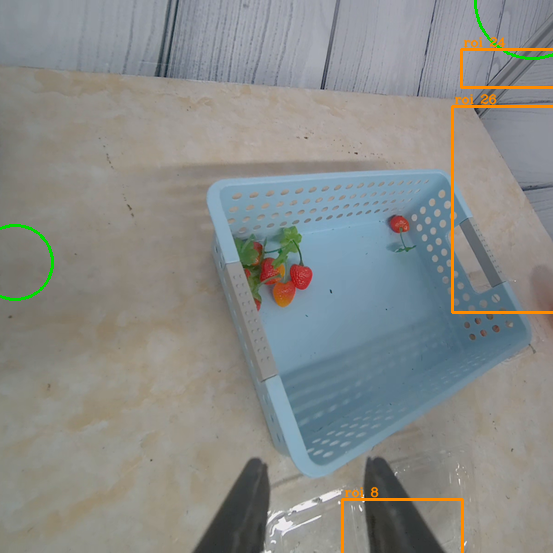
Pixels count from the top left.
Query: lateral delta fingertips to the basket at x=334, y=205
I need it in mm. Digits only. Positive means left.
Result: -33
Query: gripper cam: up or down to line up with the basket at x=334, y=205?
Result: up
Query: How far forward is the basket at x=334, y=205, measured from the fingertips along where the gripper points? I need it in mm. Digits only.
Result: 266
